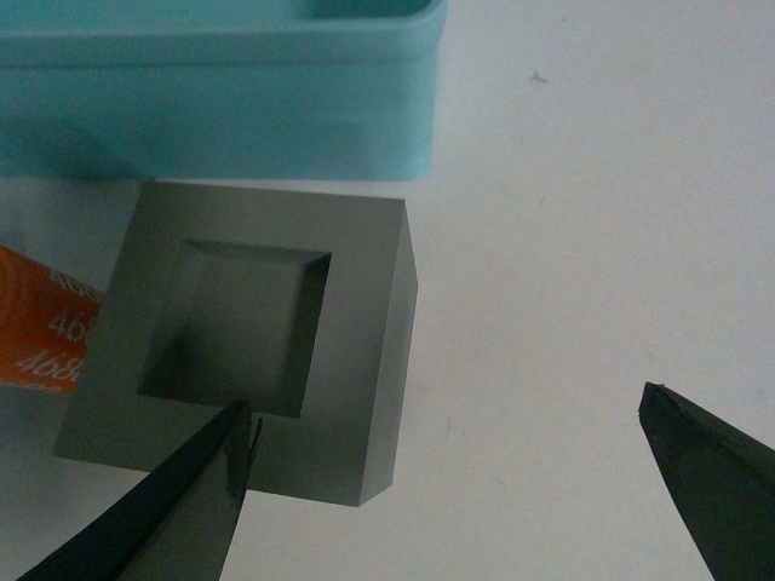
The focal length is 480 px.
In the left-right direction, the square cube seen at (262, 321) is displaced from the claw by 48 millimeters left.
The square cube seen at (262, 321) is at a depth of 152 millimeters.
